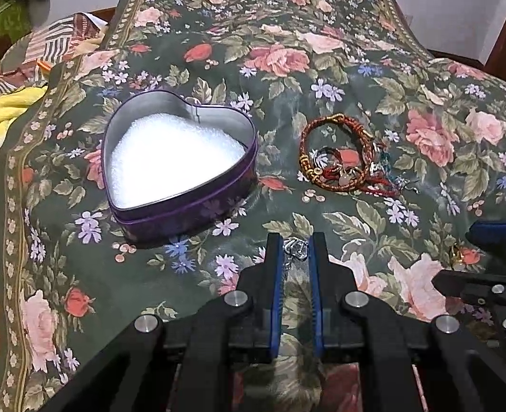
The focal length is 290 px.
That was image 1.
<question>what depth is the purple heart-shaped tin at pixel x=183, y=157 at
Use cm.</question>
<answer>~17.7 cm.</answer>
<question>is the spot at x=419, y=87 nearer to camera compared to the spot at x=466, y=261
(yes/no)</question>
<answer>No.</answer>
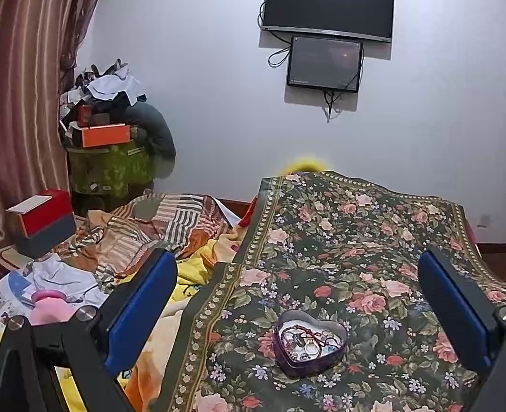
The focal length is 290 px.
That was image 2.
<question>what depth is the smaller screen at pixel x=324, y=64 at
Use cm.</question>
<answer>~142.0 cm.</answer>
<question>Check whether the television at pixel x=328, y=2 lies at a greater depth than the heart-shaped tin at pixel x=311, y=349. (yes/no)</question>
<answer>Yes.</answer>
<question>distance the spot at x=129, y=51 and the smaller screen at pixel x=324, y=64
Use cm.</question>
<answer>~133.1 cm.</answer>
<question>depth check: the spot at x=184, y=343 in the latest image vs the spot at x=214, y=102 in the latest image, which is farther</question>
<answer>The spot at x=214, y=102 in the latest image.</answer>
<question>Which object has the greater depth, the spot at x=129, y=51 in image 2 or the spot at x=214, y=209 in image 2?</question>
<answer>The spot at x=129, y=51 in image 2.</answer>
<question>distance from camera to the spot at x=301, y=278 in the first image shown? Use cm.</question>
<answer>~15.9 cm.</answer>
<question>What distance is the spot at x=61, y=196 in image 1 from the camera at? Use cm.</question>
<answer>~18.5 cm.</answer>
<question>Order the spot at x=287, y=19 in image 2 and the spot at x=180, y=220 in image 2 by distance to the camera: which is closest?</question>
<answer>The spot at x=180, y=220 in image 2.</answer>
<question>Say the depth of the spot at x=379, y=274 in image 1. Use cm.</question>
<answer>~15.8 cm.</answer>
